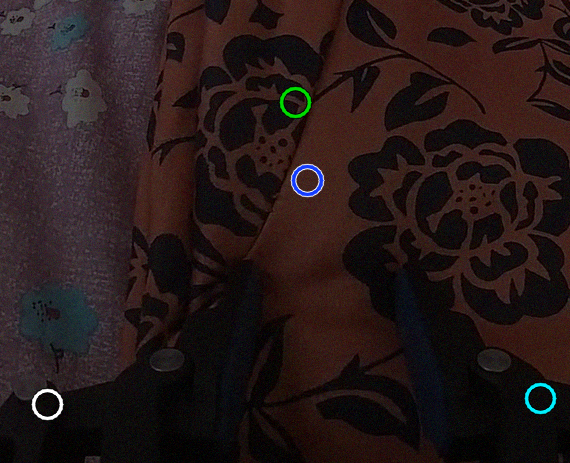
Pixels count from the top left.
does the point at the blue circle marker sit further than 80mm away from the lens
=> Yes.
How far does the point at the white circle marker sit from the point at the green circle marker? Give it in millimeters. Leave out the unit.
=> 118
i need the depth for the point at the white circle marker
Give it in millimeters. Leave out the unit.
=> 73
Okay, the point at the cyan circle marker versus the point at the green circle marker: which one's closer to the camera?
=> point at the cyan circle marker
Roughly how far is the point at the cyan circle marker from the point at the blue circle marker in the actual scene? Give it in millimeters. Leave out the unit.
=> 92
